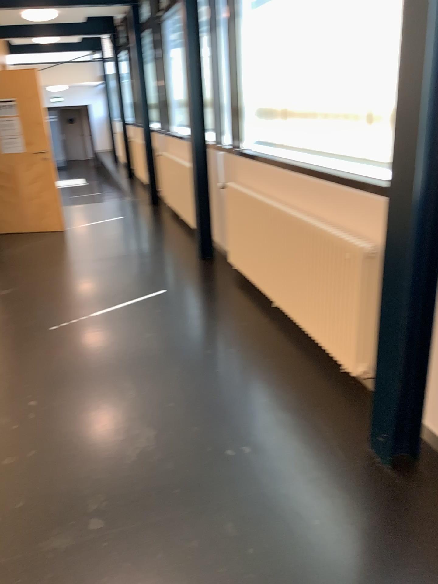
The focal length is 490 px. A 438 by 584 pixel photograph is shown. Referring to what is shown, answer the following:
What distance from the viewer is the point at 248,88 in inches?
178

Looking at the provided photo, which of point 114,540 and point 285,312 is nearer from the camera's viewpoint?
point 114,540

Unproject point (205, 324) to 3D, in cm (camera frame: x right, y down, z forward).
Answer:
(-9, 28, 359)

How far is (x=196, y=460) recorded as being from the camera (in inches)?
88.2

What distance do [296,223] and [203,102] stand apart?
6.70 ft

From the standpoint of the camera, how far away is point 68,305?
4.03 metres

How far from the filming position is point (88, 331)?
3568mm

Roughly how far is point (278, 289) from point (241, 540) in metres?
2.25

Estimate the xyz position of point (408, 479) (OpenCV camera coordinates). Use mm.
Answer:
(810, 823, 2072)

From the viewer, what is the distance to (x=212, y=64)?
4520mm

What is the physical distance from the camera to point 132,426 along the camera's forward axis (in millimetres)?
2502

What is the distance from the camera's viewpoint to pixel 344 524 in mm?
1867

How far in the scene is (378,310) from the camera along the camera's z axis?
2.40m

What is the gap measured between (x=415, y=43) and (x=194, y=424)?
192cm

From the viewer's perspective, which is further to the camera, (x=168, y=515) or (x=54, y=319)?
(x=54, y=319)

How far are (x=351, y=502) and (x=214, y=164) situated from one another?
11.9 ft

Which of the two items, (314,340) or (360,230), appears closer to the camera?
(360,230)

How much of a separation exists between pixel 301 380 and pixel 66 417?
1.32 m

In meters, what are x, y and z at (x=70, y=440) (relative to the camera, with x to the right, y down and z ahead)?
(-0.73, 0.77, 2.42)

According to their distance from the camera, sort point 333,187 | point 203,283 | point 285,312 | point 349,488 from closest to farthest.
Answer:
1. point 349,488
2. point 333,187
3. point 285,312
4. point 203,283

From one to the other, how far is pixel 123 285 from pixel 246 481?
2.65 meters

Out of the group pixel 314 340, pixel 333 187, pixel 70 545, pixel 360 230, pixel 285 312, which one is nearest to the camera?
pixel 70 545

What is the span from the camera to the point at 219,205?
16.4 feet
